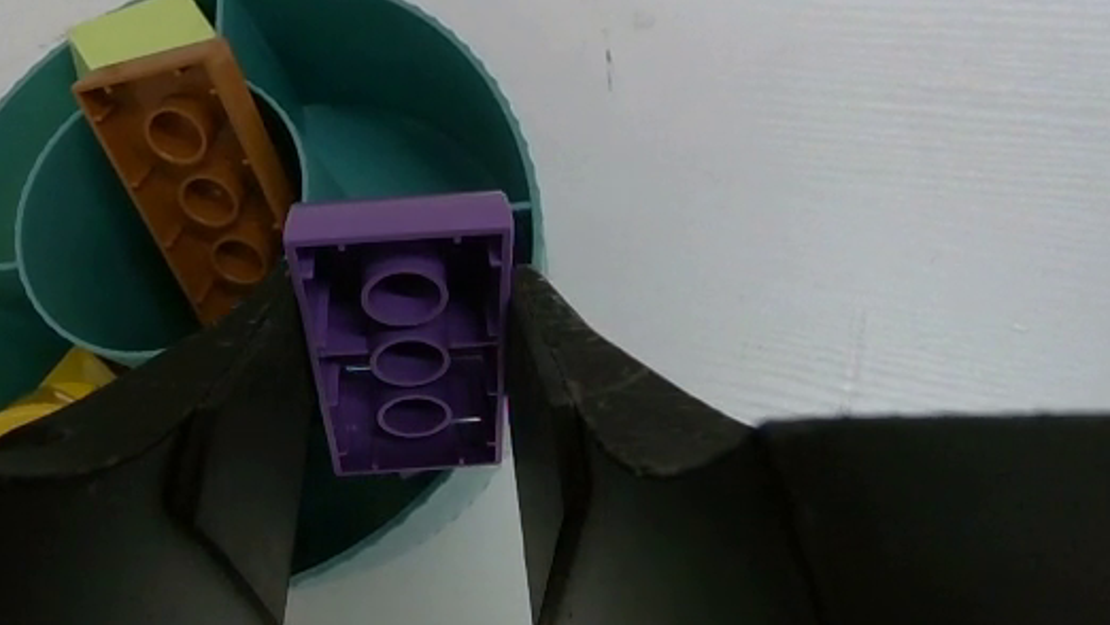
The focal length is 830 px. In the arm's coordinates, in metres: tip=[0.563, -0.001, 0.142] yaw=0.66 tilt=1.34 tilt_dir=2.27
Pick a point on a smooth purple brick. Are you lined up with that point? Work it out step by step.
Smooth purple brick: pixel (398, 279)
Spot straight below the gripper: (407, 280)
Error right in the picture ≈ 0.001 m
Error up in the picture ≈ -0.004 m
Picture right, in the arm's axes = (cos(yaw), sin(yaw)) = (cos(0.66), sin(0.66)) = (0.790, 0.613)
Picture up, in the arm's axes = (-sin(yaw), cos(yaw)) = (-0.613, 0.790)
Move = error right × picture right + error up × picture up = 0.001 × (0.790, 0.613) + (-0.004) × (-0.613, 0.790) = (0.003, -0.003) m
Target = tip + move = (0.563, -0.001) + (0.003, -0.003) = (0.566, -0.004) m
Length of the move = √(0.003² + (-0.003)²) = 0.004 m
Lined up (within 0.02 m)? 0.004 < 0.02, so yes
